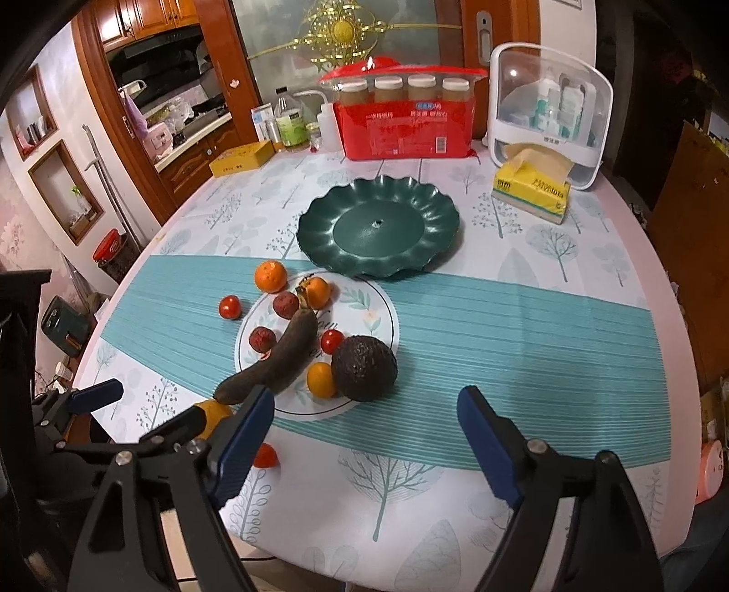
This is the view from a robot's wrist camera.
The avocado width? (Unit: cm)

5.8

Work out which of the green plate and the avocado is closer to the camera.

avocado

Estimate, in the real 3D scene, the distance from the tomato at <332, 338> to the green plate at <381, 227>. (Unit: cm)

19.9

